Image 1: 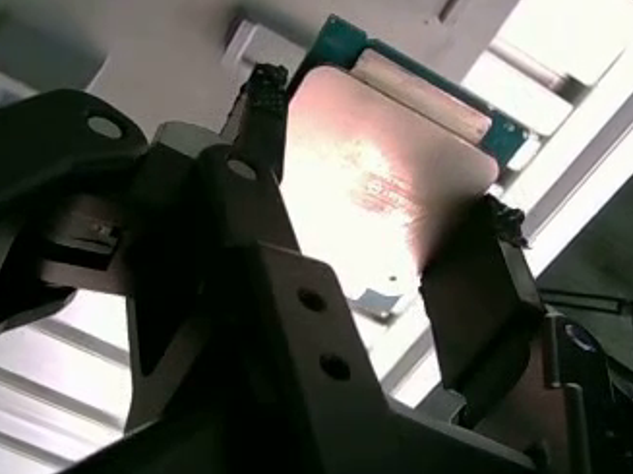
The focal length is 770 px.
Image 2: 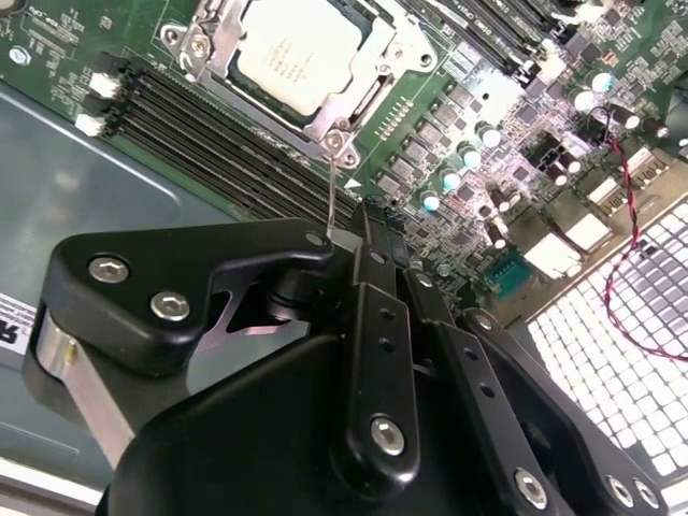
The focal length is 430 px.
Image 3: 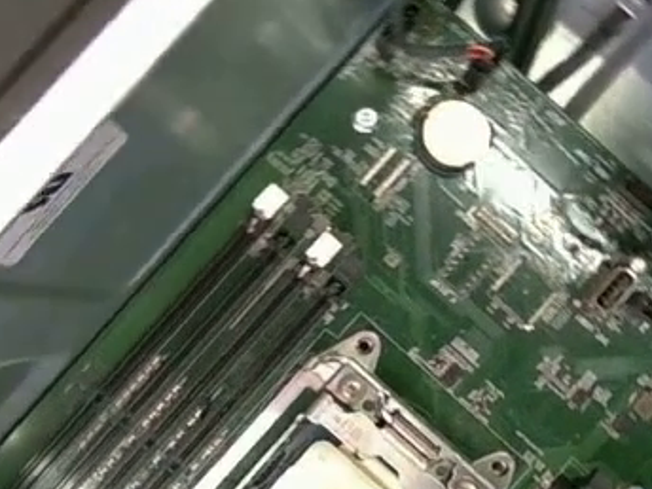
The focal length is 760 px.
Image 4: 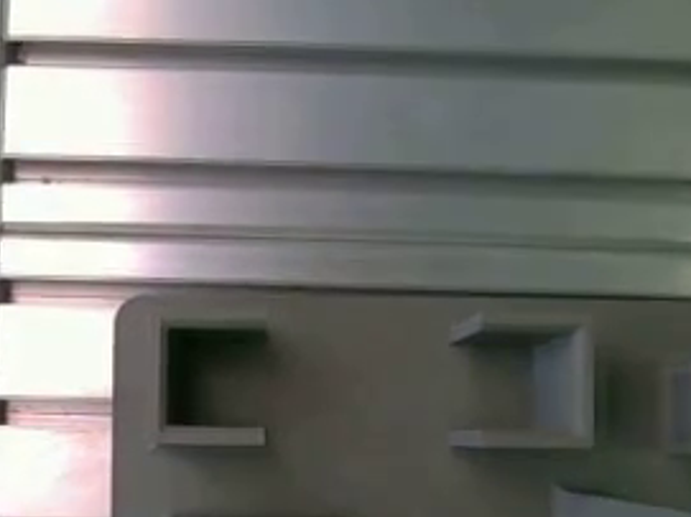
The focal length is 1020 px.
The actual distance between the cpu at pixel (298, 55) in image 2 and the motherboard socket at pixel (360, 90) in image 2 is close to 3.0 cm.
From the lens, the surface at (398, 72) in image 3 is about 23.9 cm away.
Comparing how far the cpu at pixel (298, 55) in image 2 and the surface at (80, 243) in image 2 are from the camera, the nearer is the surface at (80, 243) in image 2.
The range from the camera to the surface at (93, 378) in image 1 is 34.8 cm.
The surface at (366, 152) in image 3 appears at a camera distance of 23.6 cm.
